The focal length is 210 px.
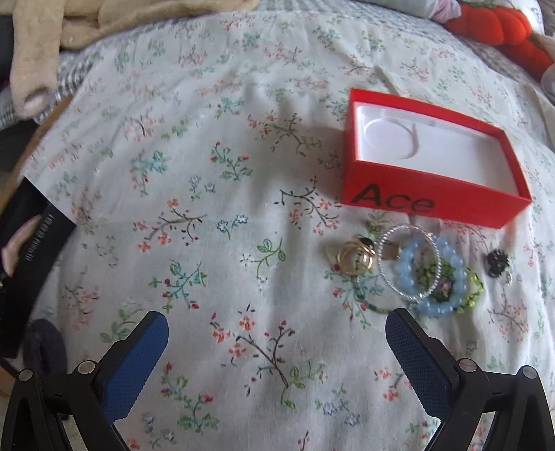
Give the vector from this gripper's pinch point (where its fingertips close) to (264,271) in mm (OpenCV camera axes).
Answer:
(-9, -7, 52)

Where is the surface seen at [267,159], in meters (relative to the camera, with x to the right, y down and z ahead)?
(-0.009, -0.067, 0.223)

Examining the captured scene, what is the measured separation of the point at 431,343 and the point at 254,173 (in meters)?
0.186

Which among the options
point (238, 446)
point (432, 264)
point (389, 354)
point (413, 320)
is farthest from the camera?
point (432, 264)

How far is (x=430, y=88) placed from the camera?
0.308 meters

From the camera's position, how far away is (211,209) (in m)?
0.200

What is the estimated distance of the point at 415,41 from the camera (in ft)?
1.018

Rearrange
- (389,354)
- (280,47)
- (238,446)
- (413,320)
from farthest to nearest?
(280,47) > (389,354) > (238,446) > (413,320)

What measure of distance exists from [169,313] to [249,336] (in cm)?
6.0

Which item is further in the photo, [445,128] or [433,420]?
[445,128]

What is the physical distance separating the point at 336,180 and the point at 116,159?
230 millimetres

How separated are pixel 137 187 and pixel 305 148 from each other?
0.164m

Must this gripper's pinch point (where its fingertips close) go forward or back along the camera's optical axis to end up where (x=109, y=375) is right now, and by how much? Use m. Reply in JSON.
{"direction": "back", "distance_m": 0.075}

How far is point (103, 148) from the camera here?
235mm

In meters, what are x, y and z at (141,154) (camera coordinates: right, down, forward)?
(-0.142, -0.081, 0.226)

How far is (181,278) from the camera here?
0.175 meters

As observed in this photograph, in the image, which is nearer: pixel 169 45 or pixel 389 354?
pixel 389 354

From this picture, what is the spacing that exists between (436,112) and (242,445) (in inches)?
12.55

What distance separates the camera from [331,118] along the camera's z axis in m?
0.249

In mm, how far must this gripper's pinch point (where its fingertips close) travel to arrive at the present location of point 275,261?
57

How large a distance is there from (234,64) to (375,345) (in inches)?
15.87

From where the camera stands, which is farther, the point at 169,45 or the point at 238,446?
the point at 169,45

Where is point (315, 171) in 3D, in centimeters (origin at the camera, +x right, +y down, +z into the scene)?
(3.3, -5.4, 21.8)

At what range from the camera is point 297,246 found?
0.624 ft

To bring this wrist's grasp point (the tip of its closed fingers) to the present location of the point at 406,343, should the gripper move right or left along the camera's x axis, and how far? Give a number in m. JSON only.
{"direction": "right", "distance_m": 0.051}

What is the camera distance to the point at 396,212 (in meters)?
0.205

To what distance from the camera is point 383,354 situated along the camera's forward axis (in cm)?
15.3
